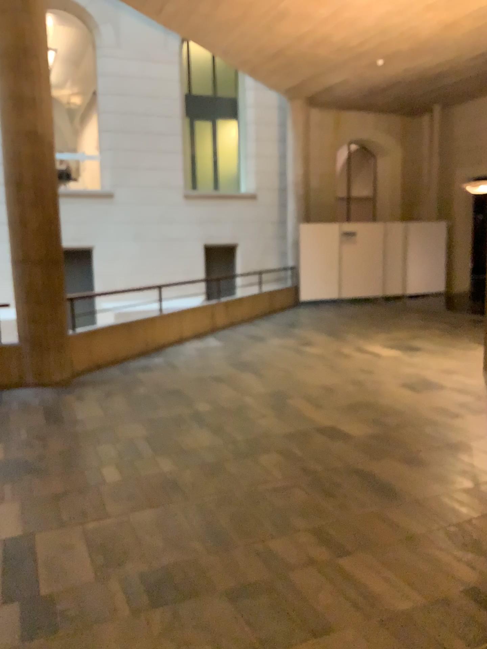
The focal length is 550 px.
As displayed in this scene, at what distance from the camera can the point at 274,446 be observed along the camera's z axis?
13.5 feet

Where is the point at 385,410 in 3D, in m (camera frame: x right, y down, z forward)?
(1.24, 0.77, 4.82)

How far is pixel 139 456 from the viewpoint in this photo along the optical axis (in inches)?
157

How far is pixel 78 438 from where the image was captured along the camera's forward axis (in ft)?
14.3

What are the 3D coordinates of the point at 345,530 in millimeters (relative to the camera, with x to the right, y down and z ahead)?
(536, 1106, 2926)

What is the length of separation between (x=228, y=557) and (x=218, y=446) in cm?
147

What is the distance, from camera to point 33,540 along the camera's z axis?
2910 mm

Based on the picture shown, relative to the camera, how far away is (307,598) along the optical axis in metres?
2.38

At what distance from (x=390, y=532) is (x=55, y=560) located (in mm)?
1712

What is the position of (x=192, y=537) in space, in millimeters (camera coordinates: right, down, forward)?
(-273, 1135, 2898)

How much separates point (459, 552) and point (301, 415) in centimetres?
218

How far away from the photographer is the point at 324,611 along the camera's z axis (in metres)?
2.30

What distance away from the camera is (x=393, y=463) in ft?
12.3

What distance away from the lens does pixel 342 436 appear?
4289 millimetres

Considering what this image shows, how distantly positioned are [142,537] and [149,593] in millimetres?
483

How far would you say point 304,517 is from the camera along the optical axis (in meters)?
3.08
